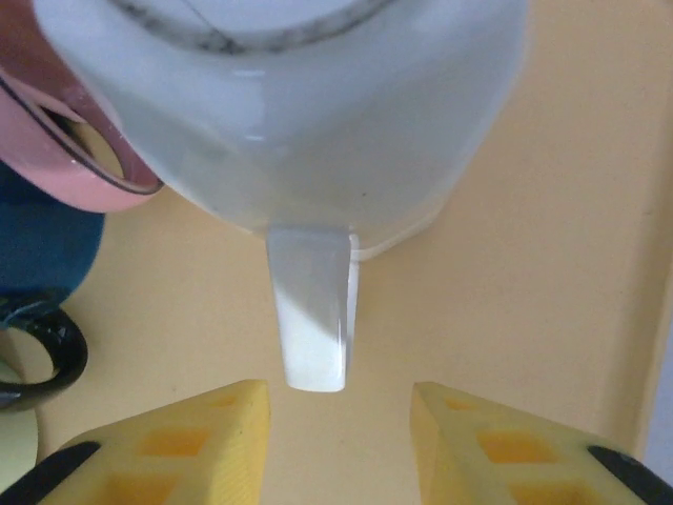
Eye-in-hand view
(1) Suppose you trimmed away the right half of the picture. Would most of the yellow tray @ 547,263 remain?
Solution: No
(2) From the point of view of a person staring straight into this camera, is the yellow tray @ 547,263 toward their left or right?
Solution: Left
